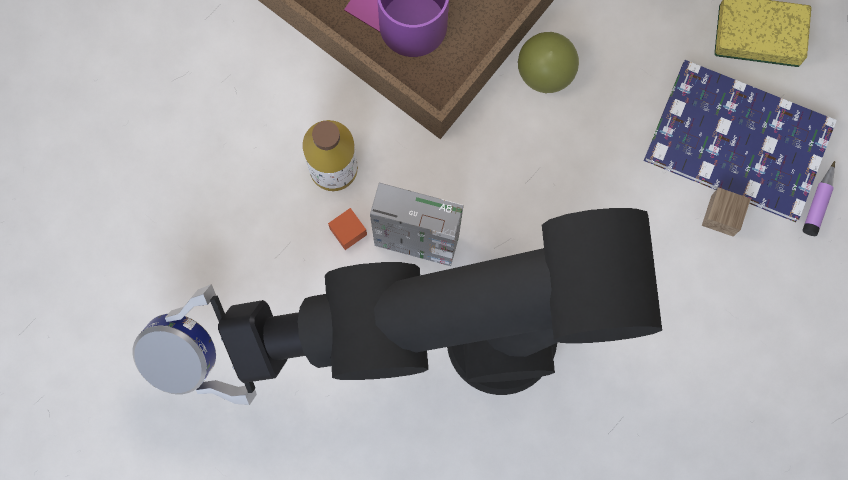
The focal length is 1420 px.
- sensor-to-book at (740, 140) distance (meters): 1.70
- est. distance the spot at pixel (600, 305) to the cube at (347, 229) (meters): 0.50
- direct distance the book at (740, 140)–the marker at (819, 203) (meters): 0.12
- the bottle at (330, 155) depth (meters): 1.58
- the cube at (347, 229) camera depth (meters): 1.65
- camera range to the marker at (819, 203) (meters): 1.68
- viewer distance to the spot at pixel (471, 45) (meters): 1.73
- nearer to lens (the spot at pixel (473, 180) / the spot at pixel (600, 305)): spot at pixel (600, 305)
